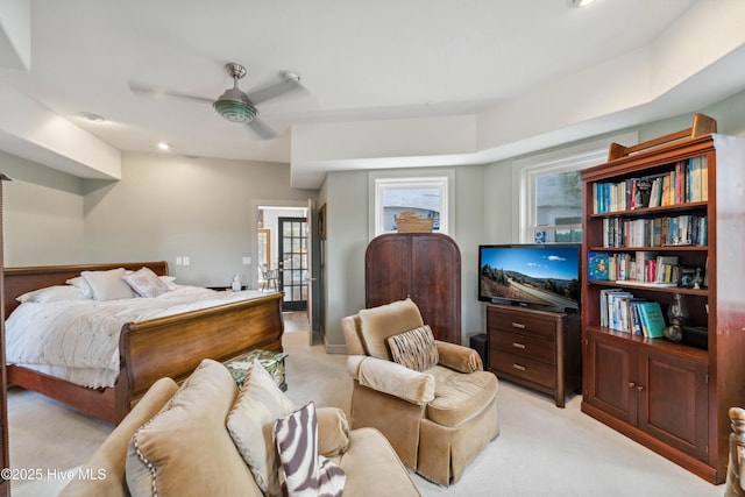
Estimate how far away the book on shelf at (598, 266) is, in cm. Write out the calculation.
Opposite edges: (598, 251), (598, 280)
Real size ≈ 24.6 cm
Apparent size = 280 − 251 = 29 px
Focal length ≈ 300 px
Depth = focal length × real size / apparent size = 300 × 24.6 / 29 = 254.5 cm
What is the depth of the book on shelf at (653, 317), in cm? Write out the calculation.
Opposite edges: (647, 301), (657, 338)
Real size ≈ 28.4 cm
Apparent size = √((657 − 647)² + (338 − 301)²) = 38 px
Depth = focal length × real size / apparent size = 300 × 28.4 / 38 = 224.2 cm
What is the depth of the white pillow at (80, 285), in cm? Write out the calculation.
Opposite edges: (67, 280), (92, 298)
Real size ≈ 34.6 cm
Apparent size = √((92 − 67)² + (298 − 280)²) = 31 px
Depth = focal length × real size / apparent size = 300 × 34.6 / 31 = 334.8 cm
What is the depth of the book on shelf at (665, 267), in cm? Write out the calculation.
Opposite edges: (667, 255), (667, 283)
Real size ≈ 19.8 cm
Apparent size = 283 − 255 = 28 px
Depth = focal length × real size / apparent size = 300 × 19.8 / 28 = 212.1 cm
